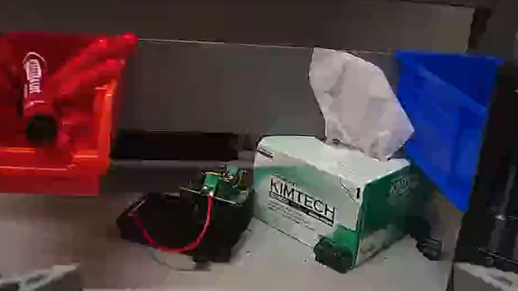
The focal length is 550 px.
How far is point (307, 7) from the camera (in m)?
0.505
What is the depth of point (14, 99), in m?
0.362
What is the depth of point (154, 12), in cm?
48.6
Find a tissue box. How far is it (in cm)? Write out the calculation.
Location: (326, 193)
Edge pixels: (254, 187), (405, 222)
Span in the image = √((405 − 254)² + (222 − 187)²) = 155 px
Physical span ≈ 13.6 cm
Depth = focal length × physical span ÷ span in the image = 550 × 13.6 ÷ 155 = 48.3 cm
